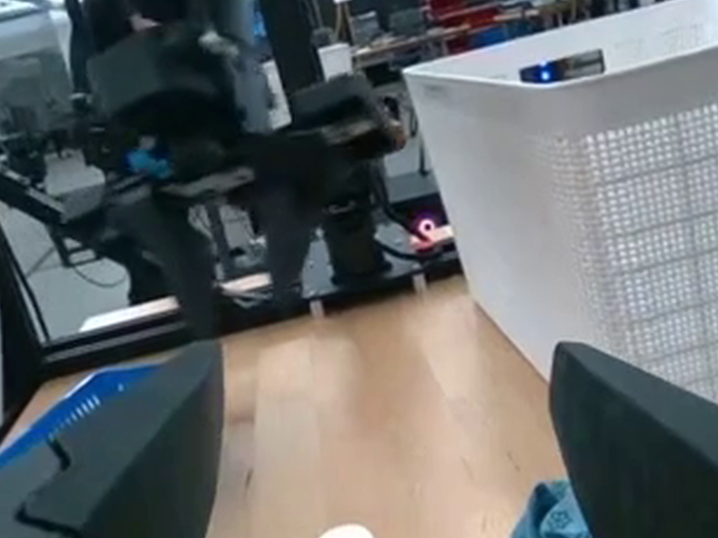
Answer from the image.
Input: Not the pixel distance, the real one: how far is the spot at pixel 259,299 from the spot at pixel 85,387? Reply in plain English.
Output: Approximately 24.1 cm.
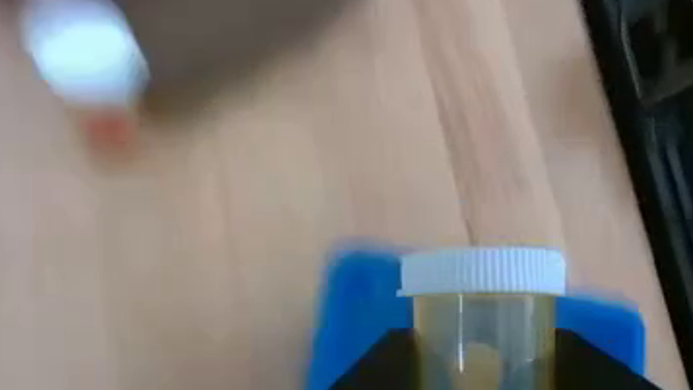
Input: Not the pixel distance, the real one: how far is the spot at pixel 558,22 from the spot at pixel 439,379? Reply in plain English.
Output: Approximately 28.3 cm.
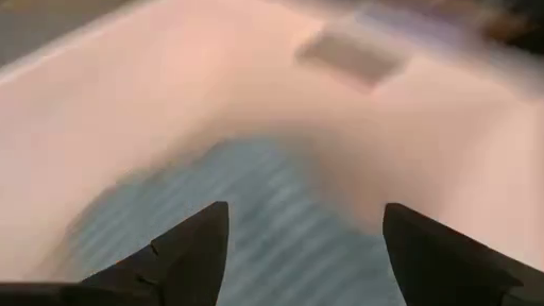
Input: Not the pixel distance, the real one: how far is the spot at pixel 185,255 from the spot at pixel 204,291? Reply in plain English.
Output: Approximately 1.7 cm.
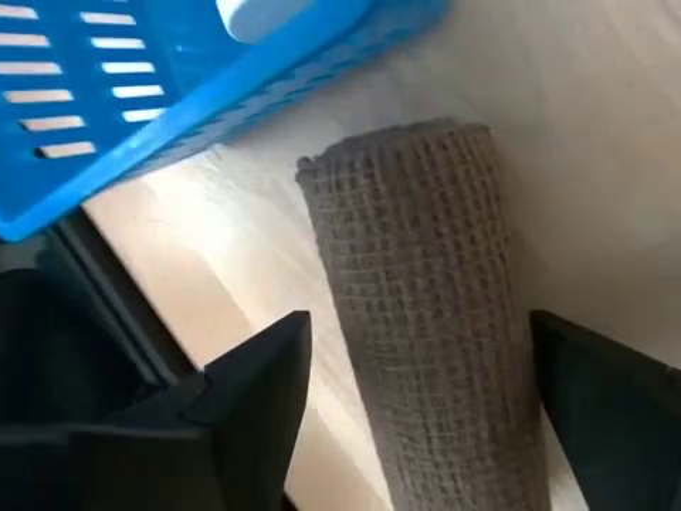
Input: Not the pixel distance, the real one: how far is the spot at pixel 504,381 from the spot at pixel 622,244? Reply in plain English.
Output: Approximately 3.6 cm.
